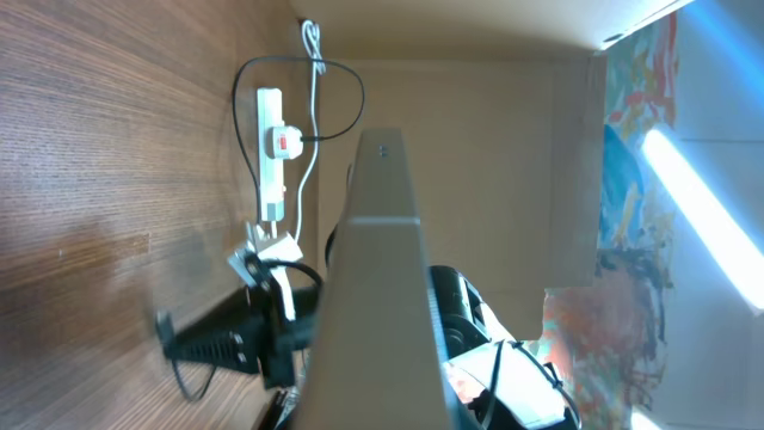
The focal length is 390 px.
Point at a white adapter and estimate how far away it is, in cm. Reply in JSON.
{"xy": [279, 142], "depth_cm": 56.7}
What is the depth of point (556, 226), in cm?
105.2
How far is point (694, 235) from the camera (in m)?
2.283
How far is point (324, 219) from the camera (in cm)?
106.8
